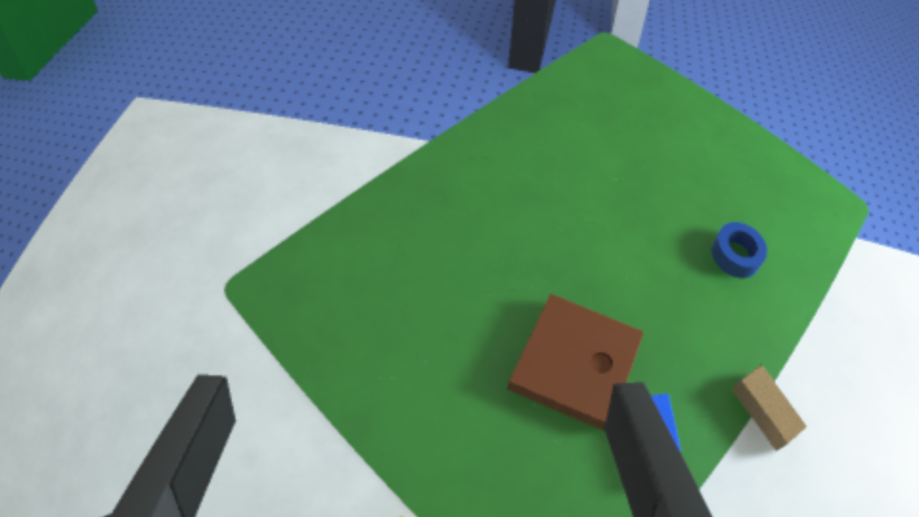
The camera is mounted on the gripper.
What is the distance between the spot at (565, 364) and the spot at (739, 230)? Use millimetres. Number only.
232
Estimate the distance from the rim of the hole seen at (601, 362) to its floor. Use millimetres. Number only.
5
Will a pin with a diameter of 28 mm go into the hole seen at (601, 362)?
No
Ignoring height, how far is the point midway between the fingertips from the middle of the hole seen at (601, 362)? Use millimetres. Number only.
193
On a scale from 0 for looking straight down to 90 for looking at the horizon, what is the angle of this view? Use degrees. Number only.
34
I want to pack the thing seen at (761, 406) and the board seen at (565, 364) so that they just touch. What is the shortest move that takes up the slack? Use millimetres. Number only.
92
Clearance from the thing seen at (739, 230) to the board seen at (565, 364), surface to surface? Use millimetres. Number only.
122
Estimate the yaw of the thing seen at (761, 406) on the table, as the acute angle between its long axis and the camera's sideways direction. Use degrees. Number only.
61
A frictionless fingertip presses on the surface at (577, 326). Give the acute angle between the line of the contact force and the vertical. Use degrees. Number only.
0
